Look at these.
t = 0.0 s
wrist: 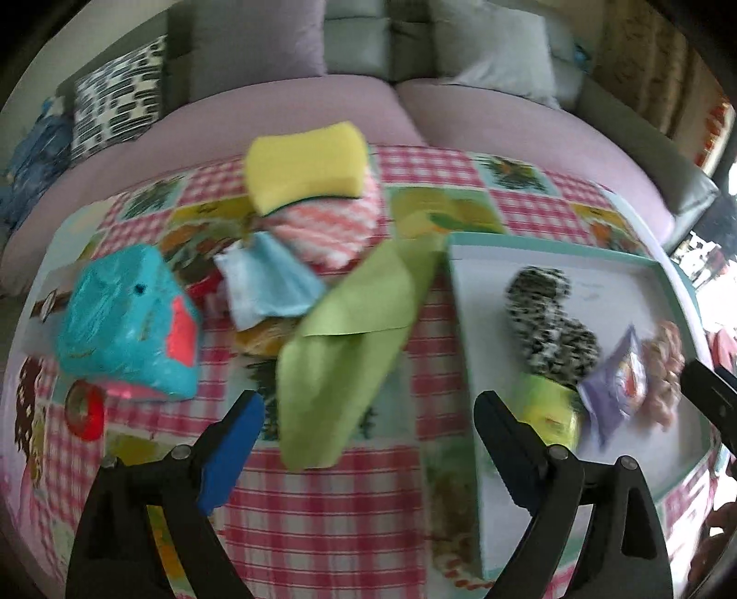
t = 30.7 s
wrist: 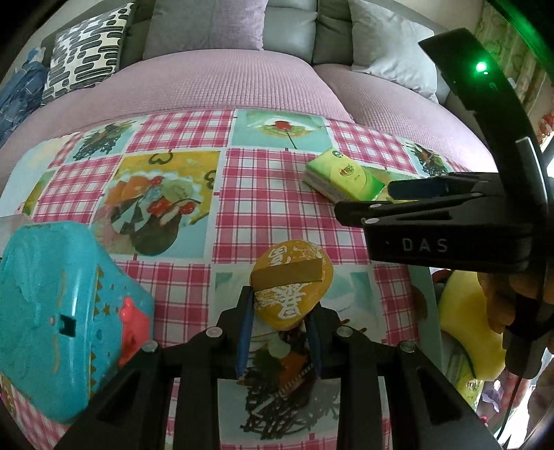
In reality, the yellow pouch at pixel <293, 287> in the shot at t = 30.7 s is 5 centimetres wide.
